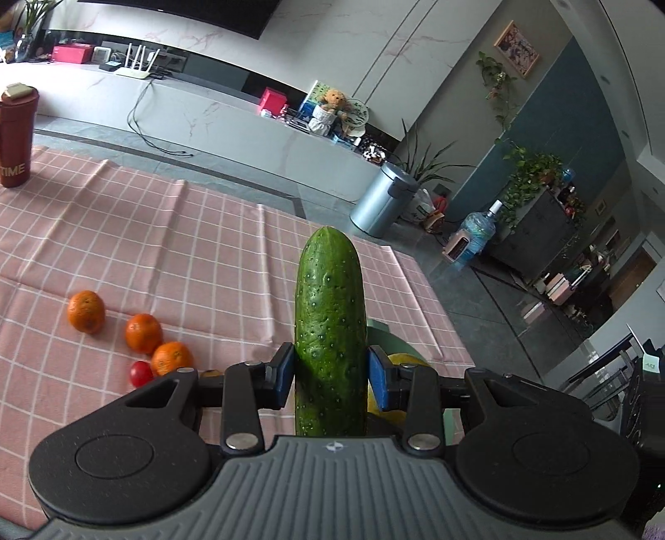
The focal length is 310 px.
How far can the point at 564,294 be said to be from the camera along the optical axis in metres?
3.307

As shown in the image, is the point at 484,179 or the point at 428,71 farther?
the point at 484,179

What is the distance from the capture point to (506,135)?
207.0 cm

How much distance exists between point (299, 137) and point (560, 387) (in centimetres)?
257.8

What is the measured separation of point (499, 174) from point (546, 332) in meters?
1.595

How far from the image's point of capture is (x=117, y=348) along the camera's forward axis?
26.7cm

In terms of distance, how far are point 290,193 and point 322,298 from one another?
5.317 feet

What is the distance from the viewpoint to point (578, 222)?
2.688m

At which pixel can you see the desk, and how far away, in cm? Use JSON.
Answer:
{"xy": [174, 233], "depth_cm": 43.3}

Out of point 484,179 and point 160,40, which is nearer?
point 160,40

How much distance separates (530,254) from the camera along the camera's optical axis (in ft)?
9.289

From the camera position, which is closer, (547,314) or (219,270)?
(219,270)

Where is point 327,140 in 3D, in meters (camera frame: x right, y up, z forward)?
(-0.037, 0.828, 1.741)

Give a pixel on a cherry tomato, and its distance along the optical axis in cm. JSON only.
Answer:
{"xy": [140, 373], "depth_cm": 24.7}

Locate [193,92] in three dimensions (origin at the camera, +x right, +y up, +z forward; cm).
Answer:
(-73.4, 96.7, 129.1)

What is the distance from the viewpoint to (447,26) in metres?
1.427

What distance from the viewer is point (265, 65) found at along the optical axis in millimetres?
1462

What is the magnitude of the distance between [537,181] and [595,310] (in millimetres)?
2990

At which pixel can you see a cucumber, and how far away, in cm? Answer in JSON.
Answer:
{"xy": [330, 316], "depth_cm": 13.6}

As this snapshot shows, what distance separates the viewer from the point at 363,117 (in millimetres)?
1781
